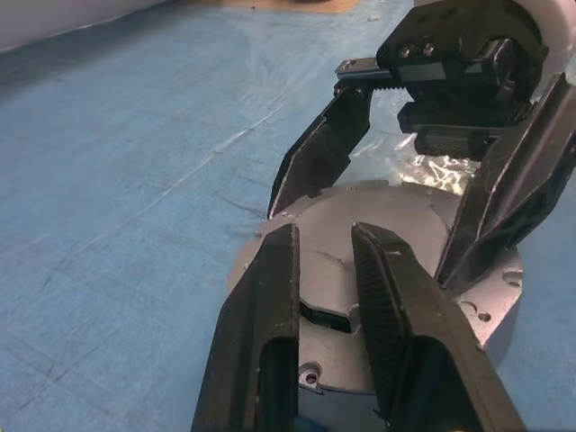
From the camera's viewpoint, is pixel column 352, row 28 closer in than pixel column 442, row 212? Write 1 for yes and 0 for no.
0

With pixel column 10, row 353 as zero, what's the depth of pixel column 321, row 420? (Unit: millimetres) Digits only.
-54

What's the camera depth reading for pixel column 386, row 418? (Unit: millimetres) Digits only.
70

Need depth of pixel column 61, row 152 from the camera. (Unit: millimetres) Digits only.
267

